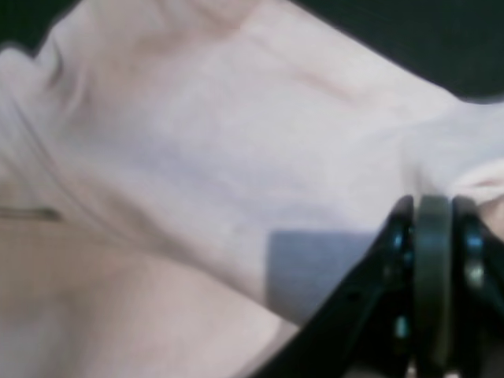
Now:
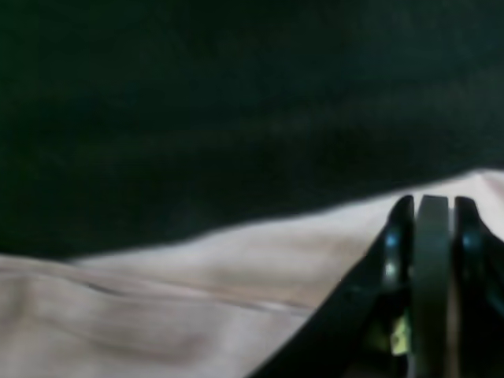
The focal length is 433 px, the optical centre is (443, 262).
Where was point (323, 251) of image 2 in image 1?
hidden
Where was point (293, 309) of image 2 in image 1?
hidden
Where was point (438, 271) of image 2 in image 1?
on the gripper
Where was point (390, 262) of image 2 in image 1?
on the gripper
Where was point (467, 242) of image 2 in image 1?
on the gripper
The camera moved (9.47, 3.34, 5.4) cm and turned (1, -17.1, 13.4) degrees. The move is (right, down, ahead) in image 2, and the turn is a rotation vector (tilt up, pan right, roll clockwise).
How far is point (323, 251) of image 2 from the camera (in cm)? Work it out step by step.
In image 1: hidden, so can't triangulate
Depth by eye: about 13.5 cm
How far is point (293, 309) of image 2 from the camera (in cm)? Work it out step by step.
In image 1: hidden, so can't triangulate
Depth by eye: about 13.7 cm
